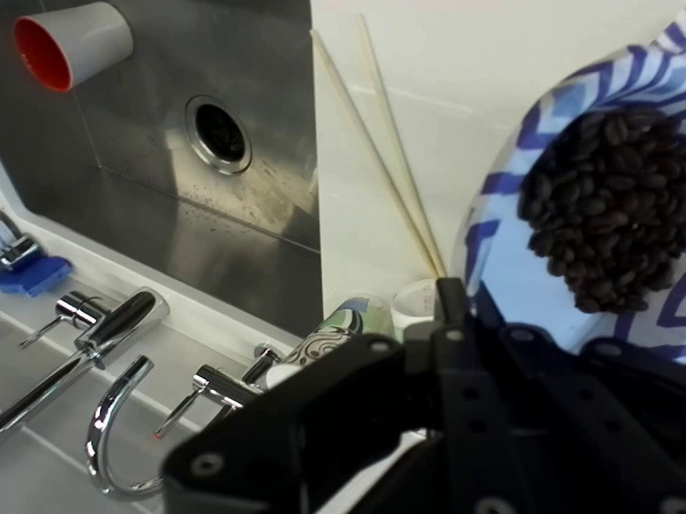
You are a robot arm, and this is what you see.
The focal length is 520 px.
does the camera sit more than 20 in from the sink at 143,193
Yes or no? yes
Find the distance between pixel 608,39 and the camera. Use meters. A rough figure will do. 0.27 m
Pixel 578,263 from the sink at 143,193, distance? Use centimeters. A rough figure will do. 84 cm
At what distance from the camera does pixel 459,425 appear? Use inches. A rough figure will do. 3 in
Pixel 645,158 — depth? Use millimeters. 167 mm
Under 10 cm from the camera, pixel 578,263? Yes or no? no
